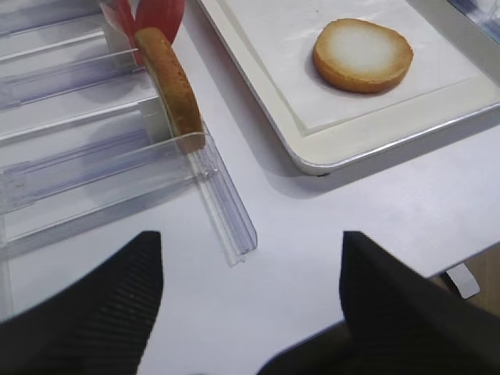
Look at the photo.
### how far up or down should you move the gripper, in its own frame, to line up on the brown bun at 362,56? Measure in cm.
Up by 3.5 centimeters.

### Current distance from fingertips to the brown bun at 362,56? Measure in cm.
~31.9 centimeters.

